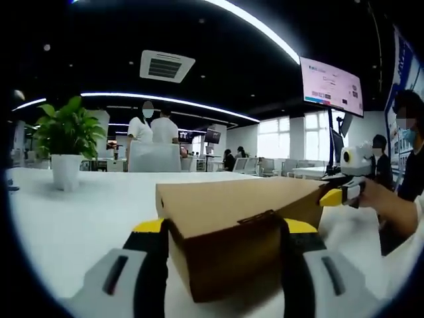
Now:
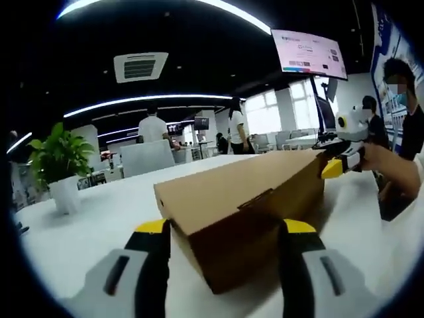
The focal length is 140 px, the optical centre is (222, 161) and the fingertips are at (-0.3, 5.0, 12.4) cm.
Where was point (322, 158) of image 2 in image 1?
[324, 189]
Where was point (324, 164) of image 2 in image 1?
[325, 193]
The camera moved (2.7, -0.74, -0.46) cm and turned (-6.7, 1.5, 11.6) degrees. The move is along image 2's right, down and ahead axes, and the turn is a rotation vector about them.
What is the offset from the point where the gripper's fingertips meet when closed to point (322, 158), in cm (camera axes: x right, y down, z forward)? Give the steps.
In image 1: (324, 189)
Lens distortion: too large to triangulate
Depth ≈ 21.4 cm
Right of the camera ≈ 18.8 cm
Down from the camera ≈ -0.5 cm
From the fingertips = (right, down, depth) - fingertips = (18.8, -0.5, 21.4) - (-0.3, 5.0, 12.4) = (19.1, -5.5, 9.0) cm
Between the fingers? no
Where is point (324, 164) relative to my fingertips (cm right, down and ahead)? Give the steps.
In image 1: (325, 193)
Lens distortion: too large to triangulate
Depth ≈ 22.9 cm
Right of the camera ≈ 20.9 cm
Down from the camera ≈ 0.7 cm
From the fingertips = (right, down, depth) - fingertips = (20.9, 0.7, 22.9) - (-0.3, 5.0, 12.4) = (21.2, -4.3, 10.5) cm
Between the fingers? no
